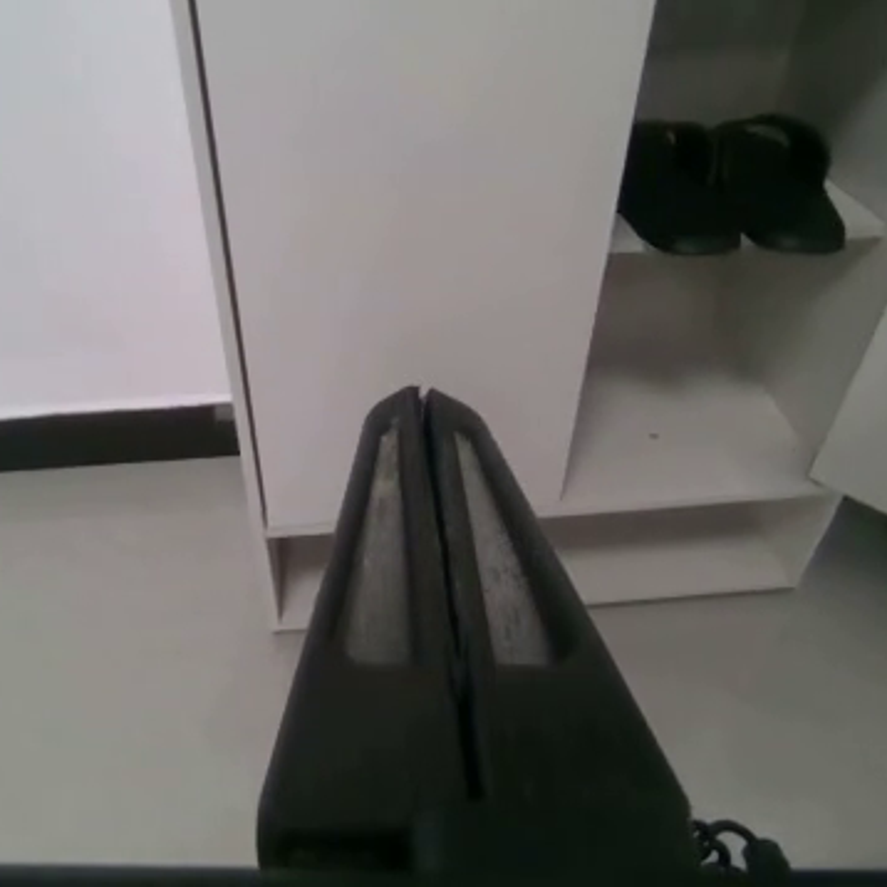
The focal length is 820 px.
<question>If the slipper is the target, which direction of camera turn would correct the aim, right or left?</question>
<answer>right</answer>
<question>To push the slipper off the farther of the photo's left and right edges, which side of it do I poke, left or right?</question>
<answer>right</answer>
